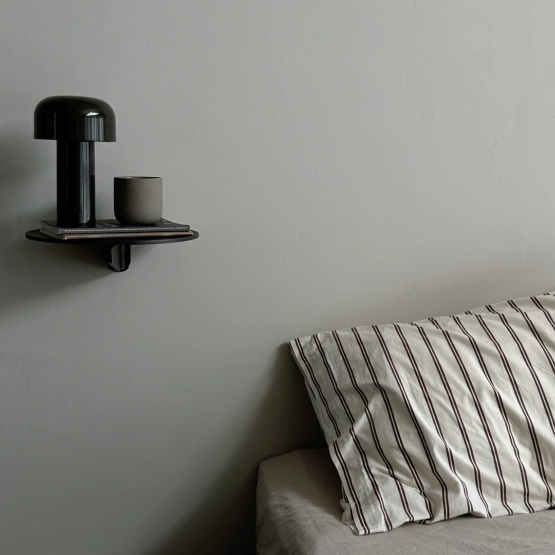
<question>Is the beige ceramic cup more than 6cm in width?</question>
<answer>Yes.</answer>
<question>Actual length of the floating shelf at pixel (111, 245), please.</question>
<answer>27cm.</answer>
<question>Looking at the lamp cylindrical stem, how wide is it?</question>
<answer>6cm.</answer>
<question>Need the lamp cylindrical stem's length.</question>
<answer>13cm.</answer>
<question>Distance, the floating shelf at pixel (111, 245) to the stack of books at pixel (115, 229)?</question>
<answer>6cm.</answer>
